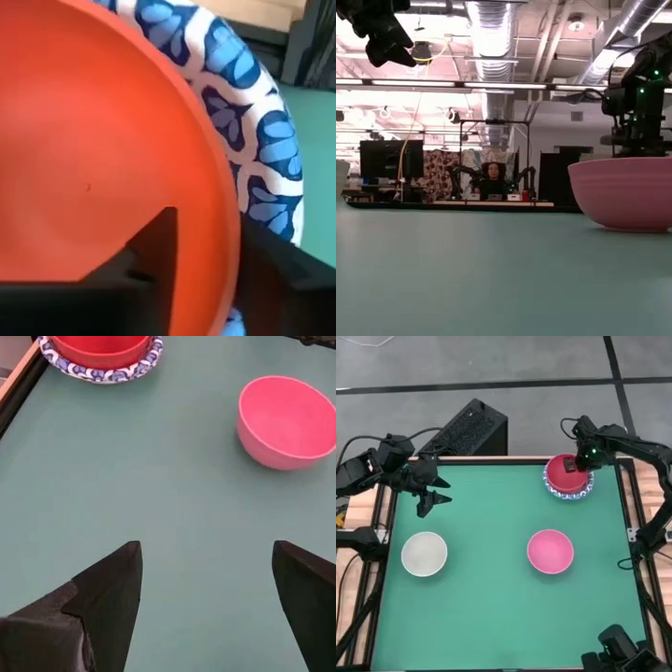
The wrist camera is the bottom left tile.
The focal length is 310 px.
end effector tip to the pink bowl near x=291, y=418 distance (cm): 44
